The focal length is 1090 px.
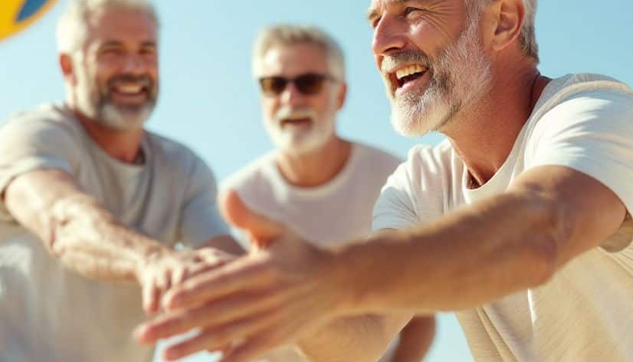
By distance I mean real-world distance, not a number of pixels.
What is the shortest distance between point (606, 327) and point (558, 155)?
67cm

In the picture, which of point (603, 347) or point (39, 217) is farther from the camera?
point (39, 217)

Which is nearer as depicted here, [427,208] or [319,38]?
[427,208]

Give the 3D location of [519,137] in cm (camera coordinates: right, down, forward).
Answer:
(52, -11, 278)

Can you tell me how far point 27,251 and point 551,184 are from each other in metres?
2.77

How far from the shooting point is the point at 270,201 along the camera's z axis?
5.61m

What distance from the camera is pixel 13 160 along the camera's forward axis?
13.5 feet

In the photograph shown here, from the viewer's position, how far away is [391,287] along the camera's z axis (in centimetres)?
182

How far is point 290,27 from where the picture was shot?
613 centimetres

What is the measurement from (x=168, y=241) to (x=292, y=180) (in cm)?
122

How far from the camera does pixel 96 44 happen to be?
4.85 m

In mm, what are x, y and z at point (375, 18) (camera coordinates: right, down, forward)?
(170, -471, 3156)

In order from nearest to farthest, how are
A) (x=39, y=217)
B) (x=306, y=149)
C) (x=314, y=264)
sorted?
(x=314, y=264) → (x=39, y=217) → (x=306, y=149)

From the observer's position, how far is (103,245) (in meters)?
3.26

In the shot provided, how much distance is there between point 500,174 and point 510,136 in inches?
6.5

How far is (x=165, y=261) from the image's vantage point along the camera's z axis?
2.71 m

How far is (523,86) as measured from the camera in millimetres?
3044

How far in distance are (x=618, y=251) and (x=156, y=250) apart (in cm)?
121

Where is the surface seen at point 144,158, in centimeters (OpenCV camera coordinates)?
(-76, -10, 478)

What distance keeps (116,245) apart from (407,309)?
58.0 inches

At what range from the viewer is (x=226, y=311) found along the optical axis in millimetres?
1736

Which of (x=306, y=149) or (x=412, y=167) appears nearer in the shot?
(x=412, y=167)

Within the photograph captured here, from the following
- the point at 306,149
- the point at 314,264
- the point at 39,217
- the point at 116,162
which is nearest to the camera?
the point at 314,264
